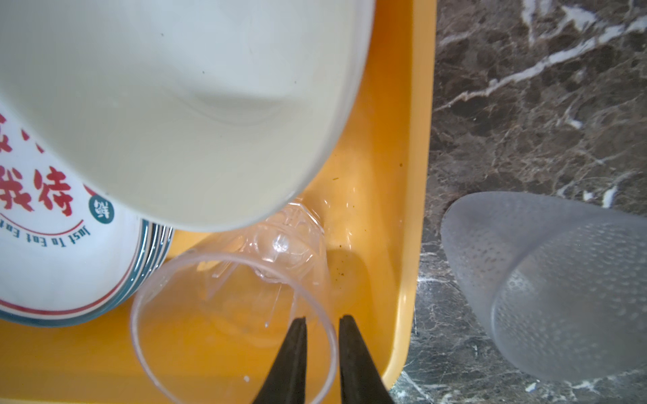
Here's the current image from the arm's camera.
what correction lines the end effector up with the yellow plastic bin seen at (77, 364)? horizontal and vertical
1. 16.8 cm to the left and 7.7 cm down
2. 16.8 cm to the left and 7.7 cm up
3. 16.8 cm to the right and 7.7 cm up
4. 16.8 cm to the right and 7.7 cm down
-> 1. 16.8 cm to the left and 7.7 cm down
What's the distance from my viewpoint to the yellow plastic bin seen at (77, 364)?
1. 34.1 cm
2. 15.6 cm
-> 2. 15.6 cm
